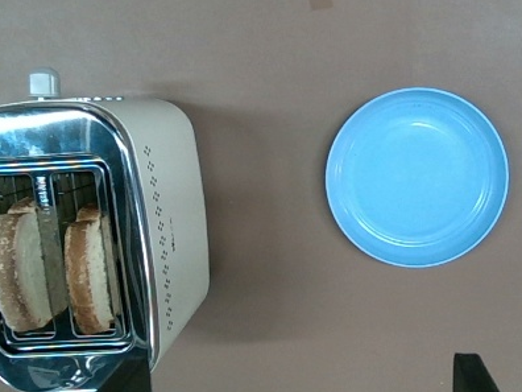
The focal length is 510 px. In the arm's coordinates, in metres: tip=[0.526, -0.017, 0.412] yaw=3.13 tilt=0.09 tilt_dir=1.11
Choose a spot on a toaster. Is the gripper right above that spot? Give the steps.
Toaster: pixel (117, 156)
Where the gripper would land: (342, 165)
Gap right in the image ~ -0.171 m
Gap up in the image ~ 0.037 m
Image right, in the arm's axes = (cos(yaw), sin(yaw)) = (cos(3.13), sin(3.13)) = (-1.000, 0.012)
Image up, in the arm's axes = (-sin(yaw), cos(yaw)) = (-0.012, -1.000)
Move = gap right * image right + gap up * image up = -0.171 * (-1.000, 0.012) + 0.037 * (-0.012, -1.000) = (0.171, -0.039) m
New position = tip + move = (0.526, -0.017) + (0.171, -0.039) = (0.697, -0.056) m
Distance to move = sqrt(0.171**2 + (-0.039)**2) = 0.175 m
Lined up (within 0.02 m)? 0.175 >= 0.02, so no
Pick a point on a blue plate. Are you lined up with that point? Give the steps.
Blue plate: pixel (417, 176)
Where the gripper would land: (342, 165)
Gap right in the image ~ 0.082 m
Gap up in the image ~ -0.014 m
Image right, in the arm's axes = (cos(yaw), sin(yaw)) = (cos(3.13), sin(3.13)) = (-1.000, 0.012)
Image up, in the arm's axes = (-sin(yaw), cos(yaw)) = (-0.012, -1.000)
Move = gap right * image right + gap up * image up = 0.082 * (-1.000, 0.012) + (-0.014) * (-0.012, -1.000) = (-0.082, 0.015) m
New position = tip + move = (0.526, -0.017) + (-0.082, 0.015) = (0.444, -0.002) m
Distance to move = sqrt((-0.082)**2 + 0.015**2) = 0.083 m
Lined up (within 0.02 m)? 0.083 >= 0.02, so no
